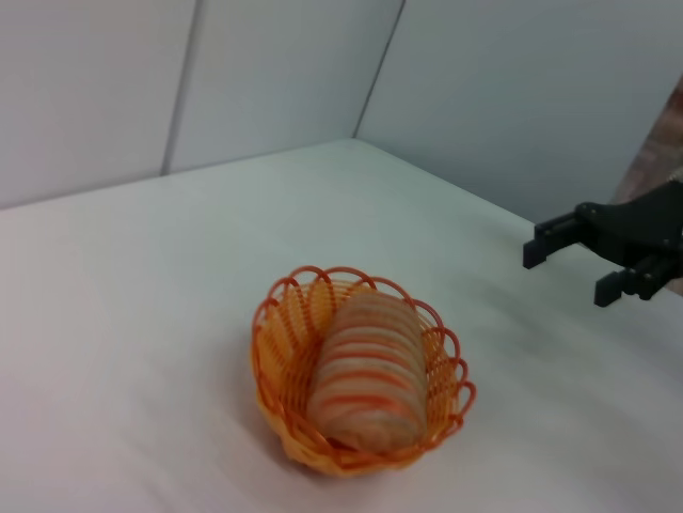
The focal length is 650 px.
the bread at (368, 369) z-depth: 34.7 centimeters
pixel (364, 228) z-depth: 67.0 centimeters
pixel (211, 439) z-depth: 34.7 centimeters
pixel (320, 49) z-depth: 75.1 centimeters
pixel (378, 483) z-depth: 35.9 centimeters
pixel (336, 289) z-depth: 45.2 centimeters
